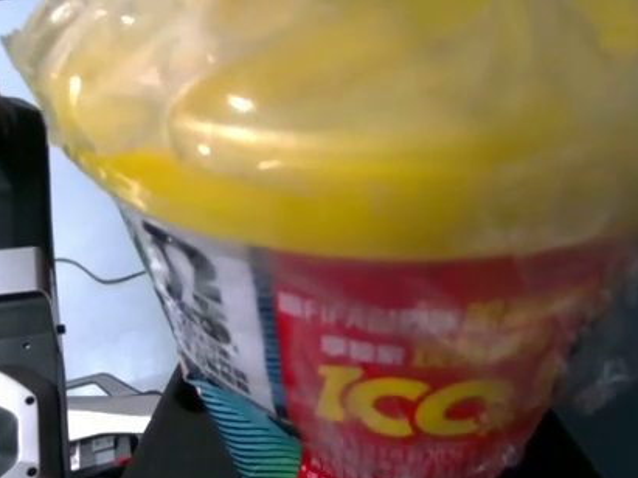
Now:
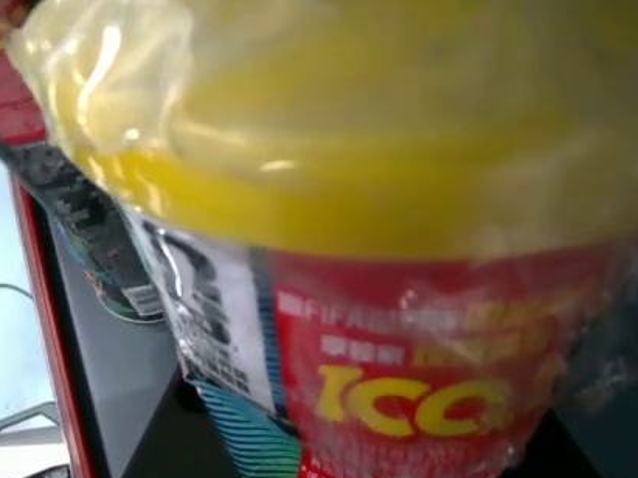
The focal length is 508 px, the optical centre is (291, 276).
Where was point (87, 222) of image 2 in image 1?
hidden
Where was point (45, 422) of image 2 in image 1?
[98, 392]
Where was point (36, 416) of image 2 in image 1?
[90, 384]
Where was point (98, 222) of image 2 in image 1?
hidden
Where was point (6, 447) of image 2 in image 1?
hidden
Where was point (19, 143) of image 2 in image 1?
hidden
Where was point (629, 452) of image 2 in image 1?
out of view
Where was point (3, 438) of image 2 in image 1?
hidden
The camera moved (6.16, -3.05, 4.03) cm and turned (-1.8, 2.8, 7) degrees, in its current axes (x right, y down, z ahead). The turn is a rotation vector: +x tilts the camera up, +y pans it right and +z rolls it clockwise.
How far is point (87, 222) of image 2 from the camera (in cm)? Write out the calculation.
In image 1: hidden, so can't triangulate
Depth by eye ≈ 18.5 cm
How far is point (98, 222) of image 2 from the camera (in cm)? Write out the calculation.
In image 1: hidden, so can't triangulate
Depth by eye ≈ 18.8 cm
